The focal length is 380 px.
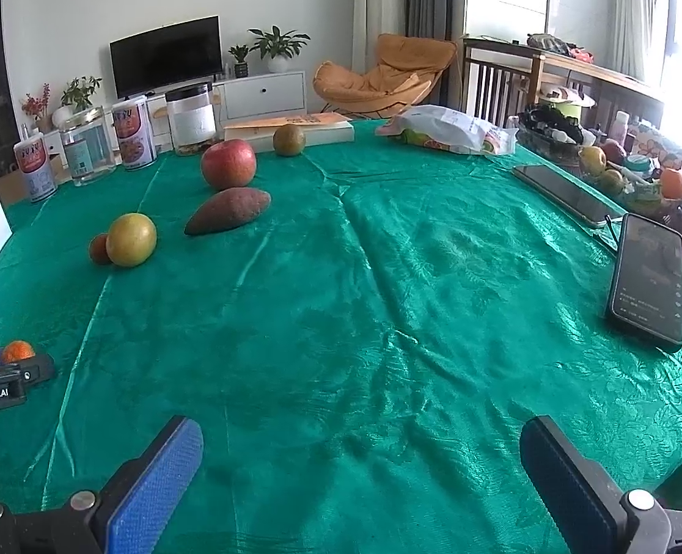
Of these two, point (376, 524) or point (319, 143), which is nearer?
point (376, 524)

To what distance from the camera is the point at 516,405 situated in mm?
192

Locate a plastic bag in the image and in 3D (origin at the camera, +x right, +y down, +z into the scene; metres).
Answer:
[452, 128], at (0.166, -0.229, 0.526)

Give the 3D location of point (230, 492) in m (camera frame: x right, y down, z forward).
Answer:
(-0.056, 0.104, 0.157)

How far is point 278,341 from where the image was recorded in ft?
0.790

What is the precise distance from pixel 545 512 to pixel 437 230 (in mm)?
265

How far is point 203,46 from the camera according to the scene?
2.365 meters

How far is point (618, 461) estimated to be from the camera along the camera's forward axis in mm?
151

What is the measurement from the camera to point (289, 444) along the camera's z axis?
180 mm

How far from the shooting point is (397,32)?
2.372m

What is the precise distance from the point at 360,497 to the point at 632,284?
274 millimetres

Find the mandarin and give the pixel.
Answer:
(17, 349)

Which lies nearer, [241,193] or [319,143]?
[241,193]

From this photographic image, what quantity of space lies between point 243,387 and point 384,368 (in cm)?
8.5

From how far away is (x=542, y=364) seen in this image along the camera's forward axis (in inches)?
8.42

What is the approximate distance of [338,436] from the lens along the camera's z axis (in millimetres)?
184

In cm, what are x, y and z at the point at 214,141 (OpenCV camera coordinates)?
(-22.3, -24.2, 61.1)

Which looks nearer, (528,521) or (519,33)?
(528,521)

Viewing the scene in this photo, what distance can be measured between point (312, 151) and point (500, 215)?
301 millimetres

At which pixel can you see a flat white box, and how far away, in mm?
(331, 135), 577 mm

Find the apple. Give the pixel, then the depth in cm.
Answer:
(228, 164), 41.5 cm
